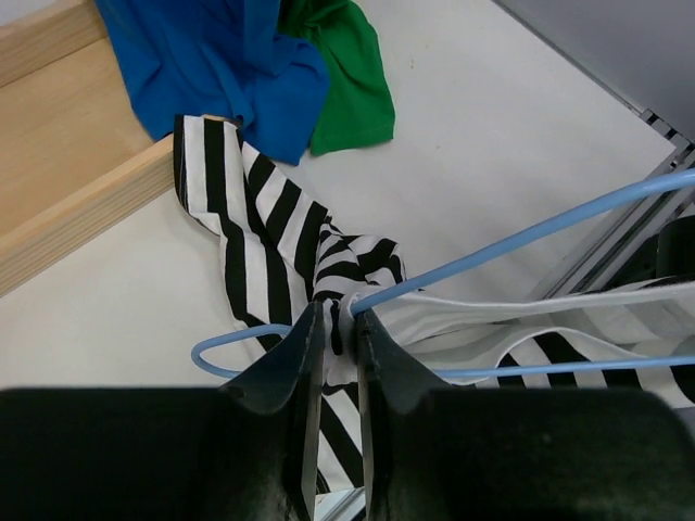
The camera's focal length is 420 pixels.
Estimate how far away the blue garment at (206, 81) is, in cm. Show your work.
True span ≈ 22.8 cm
Edge pixels: (125, 81), (328, 81)
Span in the image = 328 − 125 = 203 px
Depth = focal length × true span / span in the image = 420 × 22.8 / 203 = 47.2 cm
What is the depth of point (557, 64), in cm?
55.9
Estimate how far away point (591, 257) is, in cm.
45.7
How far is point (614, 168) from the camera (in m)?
0.503
